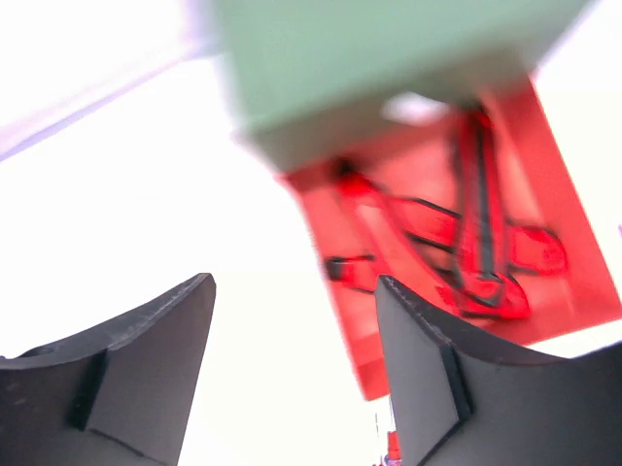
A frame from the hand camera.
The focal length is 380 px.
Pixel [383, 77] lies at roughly 0.172 m from the camera.
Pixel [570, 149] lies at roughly 0.352 m from the camera.
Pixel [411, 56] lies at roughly 0.169 m from the camera.
